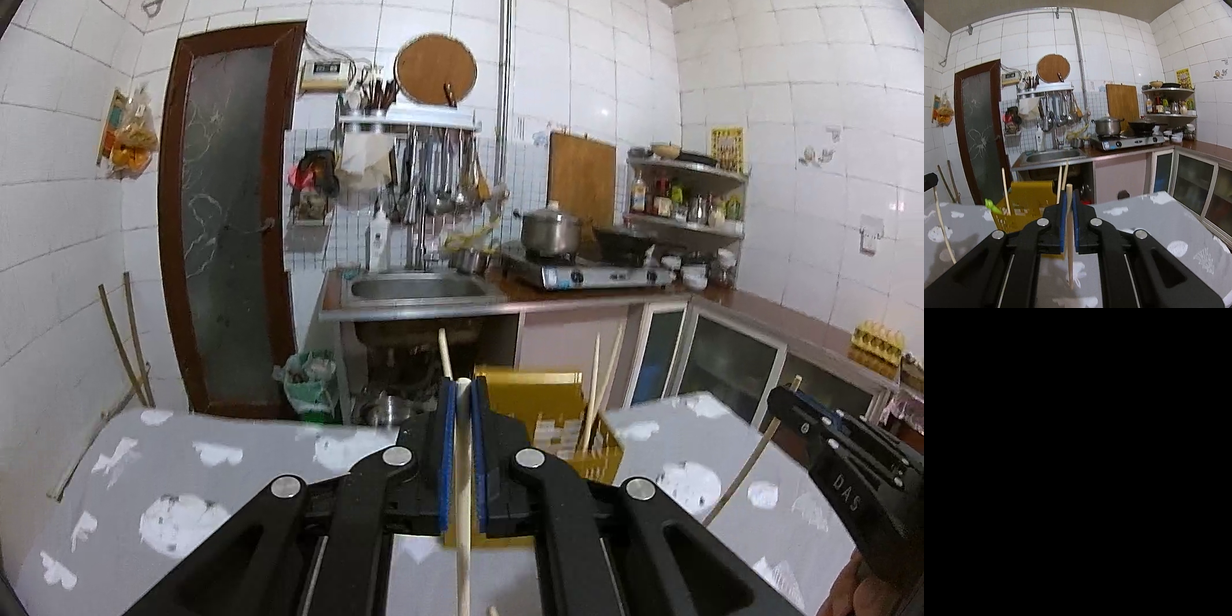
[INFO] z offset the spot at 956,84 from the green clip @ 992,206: 0.90 meters
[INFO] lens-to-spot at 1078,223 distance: 0.07 meters
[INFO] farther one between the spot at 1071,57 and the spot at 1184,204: The spot at 1071,57
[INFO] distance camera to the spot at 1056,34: 1.30 meters
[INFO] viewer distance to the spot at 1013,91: 1.35 meters
